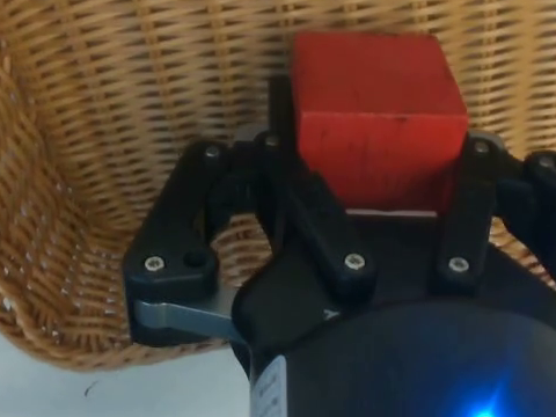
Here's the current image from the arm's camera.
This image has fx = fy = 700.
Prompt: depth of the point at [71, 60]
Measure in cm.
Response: Depth: 26.3 cm.

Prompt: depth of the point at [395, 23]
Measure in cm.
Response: About 26.1 cm from the camera.

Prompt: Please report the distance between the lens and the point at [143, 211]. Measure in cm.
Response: Depth: 31.3 cm.

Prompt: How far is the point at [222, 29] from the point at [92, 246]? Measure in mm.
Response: Roughly 116 mm.

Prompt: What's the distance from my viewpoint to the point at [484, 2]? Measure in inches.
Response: 10.2 in.

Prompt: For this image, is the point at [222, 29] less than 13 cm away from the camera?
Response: No.

